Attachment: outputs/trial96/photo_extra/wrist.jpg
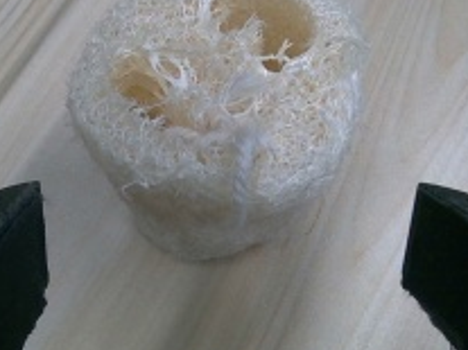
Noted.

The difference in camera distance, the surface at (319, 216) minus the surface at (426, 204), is 79 millimetres.
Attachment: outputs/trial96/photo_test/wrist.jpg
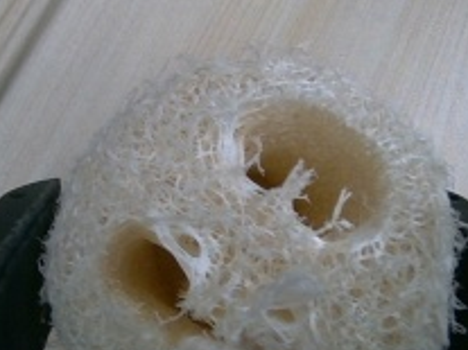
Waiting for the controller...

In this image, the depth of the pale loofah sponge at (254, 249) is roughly 68 millimetres.
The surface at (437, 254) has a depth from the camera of 73 millimetres.
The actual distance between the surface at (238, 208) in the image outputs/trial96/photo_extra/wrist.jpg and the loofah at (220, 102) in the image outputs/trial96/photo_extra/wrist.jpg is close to 21 millimetres.
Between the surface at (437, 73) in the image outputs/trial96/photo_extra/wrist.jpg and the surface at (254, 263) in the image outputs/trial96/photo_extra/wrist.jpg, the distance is 102 millimetres.
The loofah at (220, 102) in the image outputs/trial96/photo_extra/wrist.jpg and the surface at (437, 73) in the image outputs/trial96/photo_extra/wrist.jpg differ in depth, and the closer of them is the loofah at (220, 102) in the image outputs/trial96/photo_extra/wrist.jpg.
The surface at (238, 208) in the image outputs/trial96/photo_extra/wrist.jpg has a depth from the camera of 91 millimetres.
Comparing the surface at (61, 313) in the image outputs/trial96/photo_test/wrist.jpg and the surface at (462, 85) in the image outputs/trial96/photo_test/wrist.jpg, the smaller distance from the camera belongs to the surface at (61, 313) in the image outputs/trial96/photo_test/wrist.jpg.
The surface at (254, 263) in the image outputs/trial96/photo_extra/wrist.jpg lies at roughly 168 millimetres from the camera.
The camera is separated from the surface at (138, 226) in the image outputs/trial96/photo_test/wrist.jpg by 69 millimetres.
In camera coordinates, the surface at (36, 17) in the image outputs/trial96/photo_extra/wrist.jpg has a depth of 187 millimetres.
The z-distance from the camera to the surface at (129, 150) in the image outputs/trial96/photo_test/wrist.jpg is 72 millimetres.
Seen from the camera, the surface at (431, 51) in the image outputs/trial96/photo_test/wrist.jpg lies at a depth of 170 millimetres.
